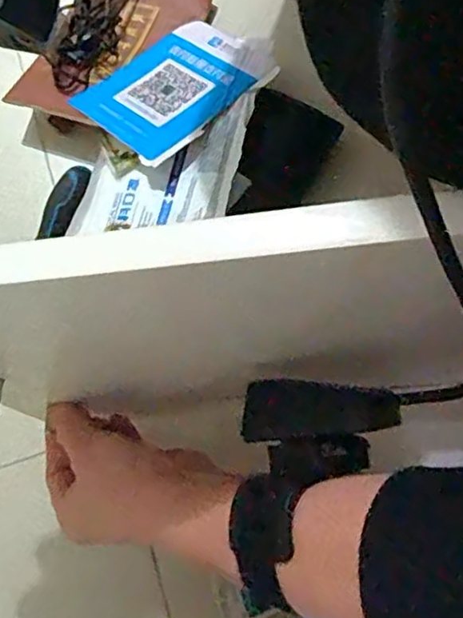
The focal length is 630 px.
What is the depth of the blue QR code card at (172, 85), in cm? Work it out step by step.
Edges: (117, 141), (266, 42)
Real span ≈ 15.2 cm
Span in pixels = √((266 - 117)² + (141 - 42)²) = 179 px
Depth = focal length · real span / span in pixels = 630 · 15.2 / 179 = 53.5 cm
